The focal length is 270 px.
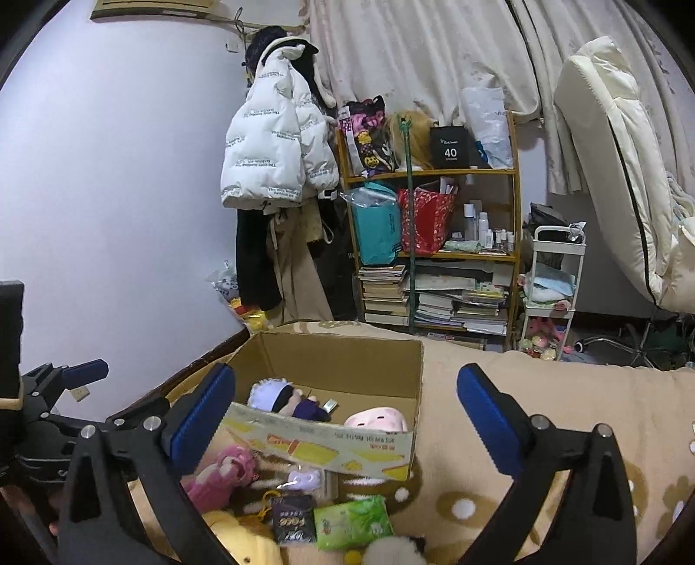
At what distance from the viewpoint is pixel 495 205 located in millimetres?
1008

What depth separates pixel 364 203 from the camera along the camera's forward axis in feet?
3.222

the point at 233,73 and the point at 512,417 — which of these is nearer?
the point at 512,417

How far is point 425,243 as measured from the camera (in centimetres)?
100.0

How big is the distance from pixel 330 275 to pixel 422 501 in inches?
42.55

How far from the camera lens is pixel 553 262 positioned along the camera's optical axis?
2.779ft

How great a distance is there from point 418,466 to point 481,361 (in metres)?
0.236

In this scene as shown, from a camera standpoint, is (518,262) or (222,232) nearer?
(518,262)

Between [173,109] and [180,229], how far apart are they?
1.939 feet

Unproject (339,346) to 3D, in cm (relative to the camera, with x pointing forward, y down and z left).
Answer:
(36.0, 7.9, 1.0)

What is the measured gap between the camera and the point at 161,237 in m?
0.944

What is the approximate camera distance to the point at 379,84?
961 mm

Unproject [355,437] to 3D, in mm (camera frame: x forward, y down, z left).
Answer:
(221, 138, -9)

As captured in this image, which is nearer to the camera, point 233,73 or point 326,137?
point 326,137

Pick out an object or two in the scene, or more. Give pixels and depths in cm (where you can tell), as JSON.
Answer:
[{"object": "pink bear", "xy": [226, 474], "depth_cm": 22.4}, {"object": "white-haired doll", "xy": [274, 393], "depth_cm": 33.5}, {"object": "pink square plush", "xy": [378, 420], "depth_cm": 27.5}, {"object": "green packet", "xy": [352, 520]}, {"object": "cardboard box", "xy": [330, 439], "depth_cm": 23.3}, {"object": "small purple plush", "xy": [304, 480], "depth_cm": 25.1}]

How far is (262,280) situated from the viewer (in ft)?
3.626

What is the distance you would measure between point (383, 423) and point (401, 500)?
0.099 meters

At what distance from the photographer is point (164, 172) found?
2.935 feet
